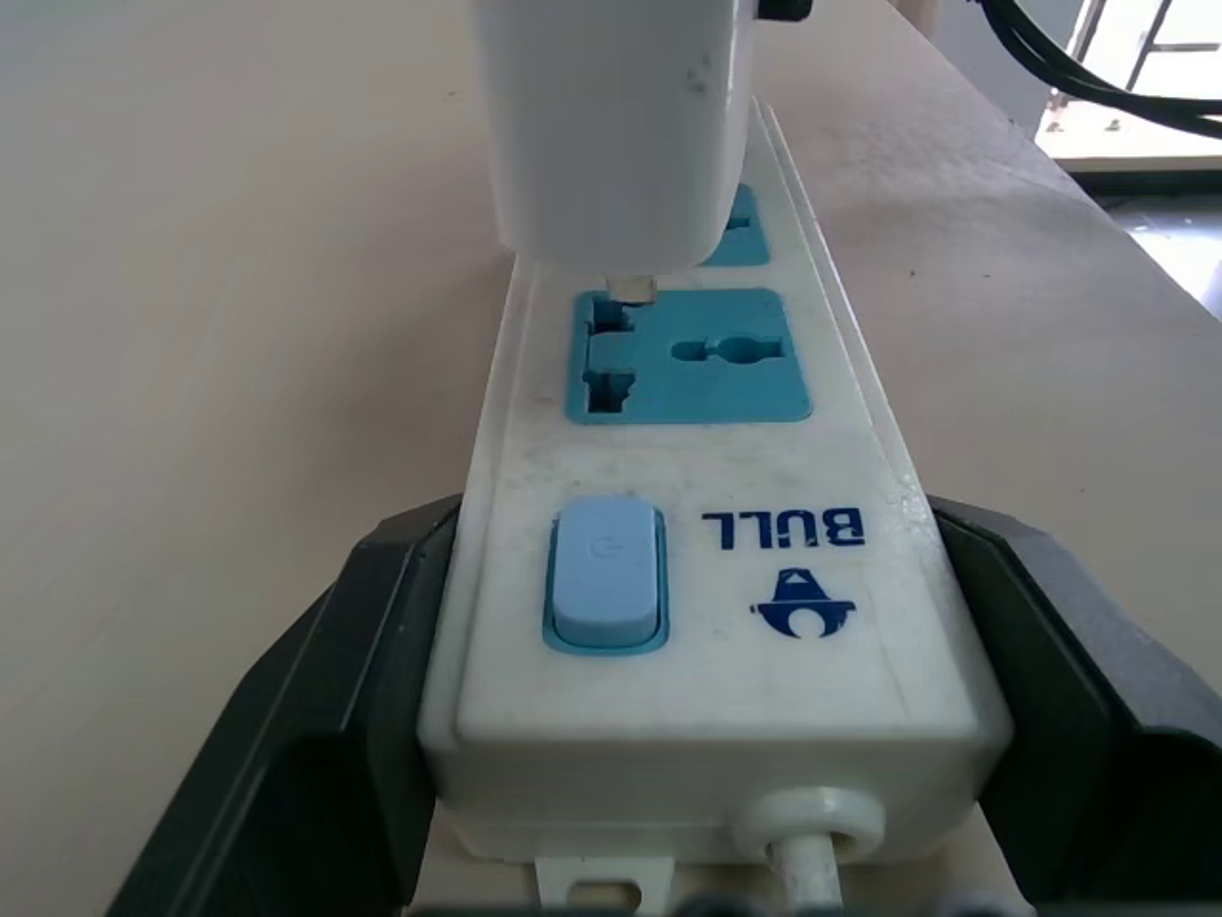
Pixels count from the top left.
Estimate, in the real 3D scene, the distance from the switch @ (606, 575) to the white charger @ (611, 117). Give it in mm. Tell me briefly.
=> A string stretched from the switch @ (606, 575) to the white charger @ (611, 117) would measure 45mm.
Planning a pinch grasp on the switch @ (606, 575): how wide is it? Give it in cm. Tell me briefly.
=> The span of the switch @ (606, 575) from edge to edge is 1.3cm.
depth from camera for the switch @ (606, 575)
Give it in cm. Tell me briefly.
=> The switch @ (606, 575) is at a depth of 8.0cm.
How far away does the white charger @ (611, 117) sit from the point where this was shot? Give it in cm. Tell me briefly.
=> In camera coordinates, the white charger @ (611, 117) has a depth of 6.9cm.
